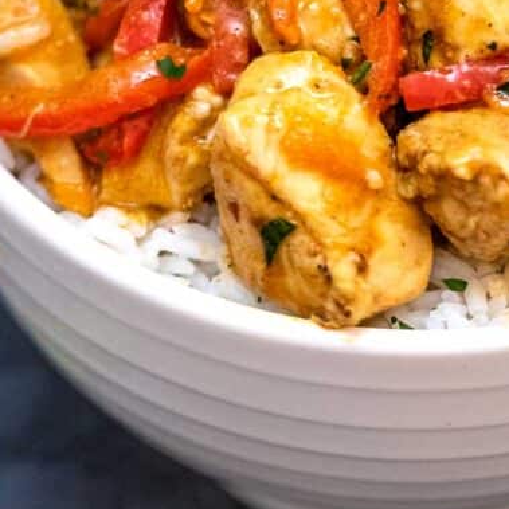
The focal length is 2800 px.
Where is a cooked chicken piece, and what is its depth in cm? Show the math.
Location: (313, 194)
Edges: (255, 61), (369, 317)
Apparent size = √((369 − 255)² + (317 − 61)²) = 280 px
Real size ≈ 3.9 cm
Depth = focal length × real size ÷ apparent size = 2800 × 3.9 ÷ 280 = 39.0 cm
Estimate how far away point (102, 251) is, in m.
0.40
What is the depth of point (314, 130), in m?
0.39
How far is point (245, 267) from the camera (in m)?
0.39
